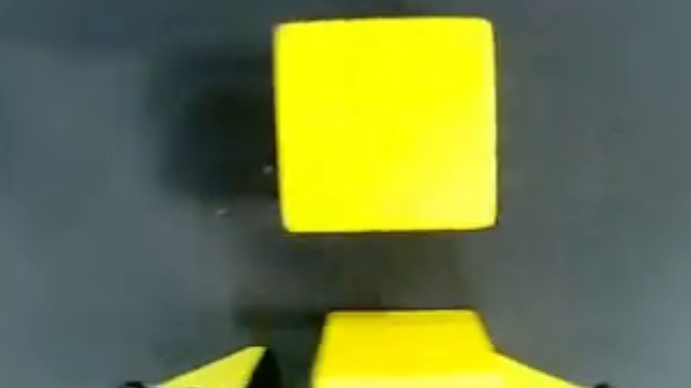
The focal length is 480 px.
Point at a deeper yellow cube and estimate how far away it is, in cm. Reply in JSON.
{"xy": [386, 102], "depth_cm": 6.5}
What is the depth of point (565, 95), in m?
0.10
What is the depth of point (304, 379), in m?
0.10
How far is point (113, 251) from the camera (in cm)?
10.2
